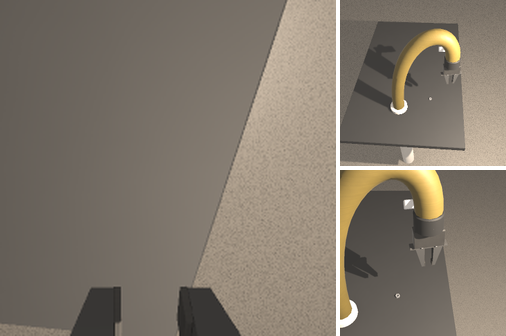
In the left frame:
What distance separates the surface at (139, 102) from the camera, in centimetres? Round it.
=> 32
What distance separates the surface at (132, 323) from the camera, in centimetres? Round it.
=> 42
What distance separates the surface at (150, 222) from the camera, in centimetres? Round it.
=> 37
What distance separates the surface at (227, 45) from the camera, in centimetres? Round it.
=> 31
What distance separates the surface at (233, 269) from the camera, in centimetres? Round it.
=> 138
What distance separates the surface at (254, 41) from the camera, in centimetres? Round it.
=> 31
